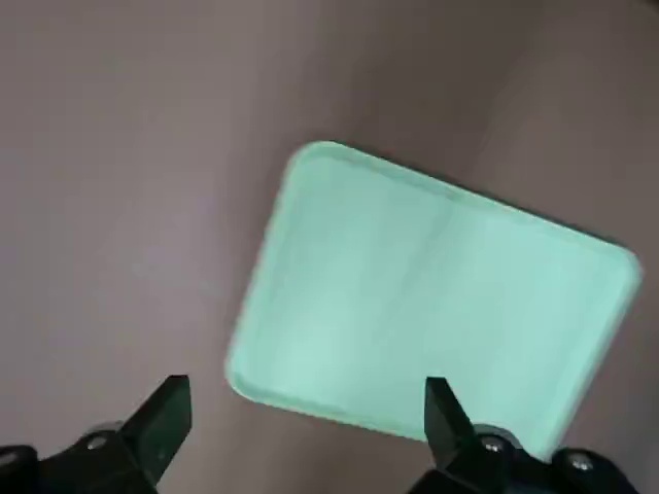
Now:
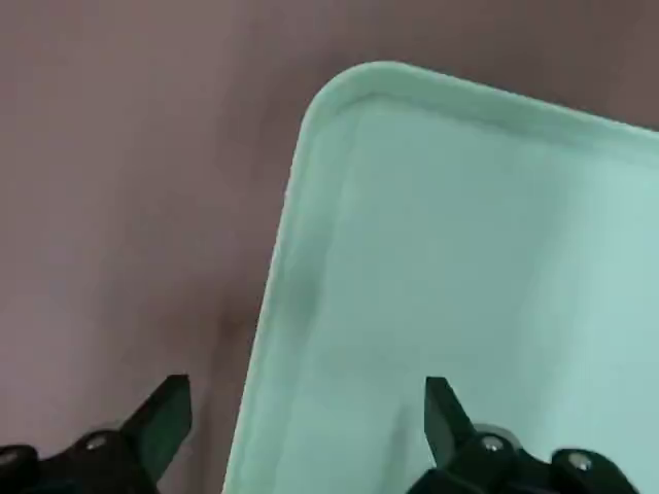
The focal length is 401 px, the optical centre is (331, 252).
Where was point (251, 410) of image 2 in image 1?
[258, 296]
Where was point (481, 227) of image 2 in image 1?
[373, 221]
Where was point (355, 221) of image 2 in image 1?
[314, 213]
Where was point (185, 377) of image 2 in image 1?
on the gripper
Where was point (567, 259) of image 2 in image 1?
[413, 239]
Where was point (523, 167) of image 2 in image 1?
[395, 194]
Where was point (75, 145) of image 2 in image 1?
[187, 166]
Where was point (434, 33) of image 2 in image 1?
[358, 129]
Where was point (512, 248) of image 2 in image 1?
[387, 232]
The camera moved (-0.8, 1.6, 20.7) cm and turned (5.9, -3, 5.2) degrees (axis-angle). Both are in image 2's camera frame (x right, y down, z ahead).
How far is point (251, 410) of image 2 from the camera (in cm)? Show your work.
Same point in image 1: (258, 296)
Lens distortion: small
With the camera's turn undone = (258, 296) rotated by (-5.9, 3, -5.2) degrees = (285, 343)
Shift in y = 343 − 410 = -67 px
Pixels from centre = 343 − 252 = 91 px
Depth = (focal length × move down − pixels from centre × move ahead) / shift = (401 × 1.6 − 91 × 20.7) / (-67) = (641.6 − 1883.7) / (-67) = -1242.1 / (-67) = 18.5 cm
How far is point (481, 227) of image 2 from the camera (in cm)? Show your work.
Same point in image 1: (373, 221)
Lens distortion: small
With the camera's turn undone = (373, 221) rotated by (-5.9, 3, -5.2) degrees = (393, 258)
Shift in x = 393 − 481 = -88 px
Pixels from centre = 393 − 331 = 62 px
Depth = (focal length × move right − pixels from centre × move ahead) / shift = (401 × (-0.8) − 62 × 20.7) / (-88) = (-320.8 − 1283.4) / (-88) = -1604.2 / (-88) = 18.2 cm
